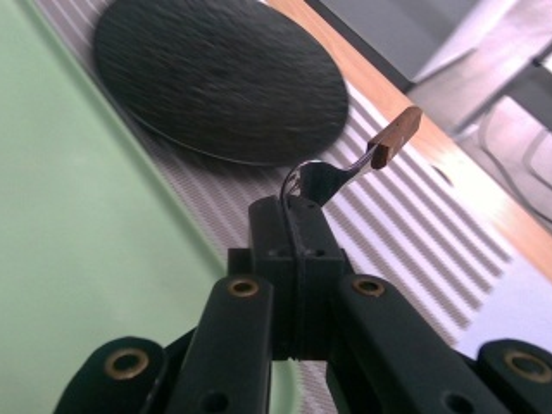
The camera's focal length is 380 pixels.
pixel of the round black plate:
column 219, row 78
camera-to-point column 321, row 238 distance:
0.093 m
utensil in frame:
Yes
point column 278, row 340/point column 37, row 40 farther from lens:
Point column 37, row 40
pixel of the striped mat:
column 409, row 237
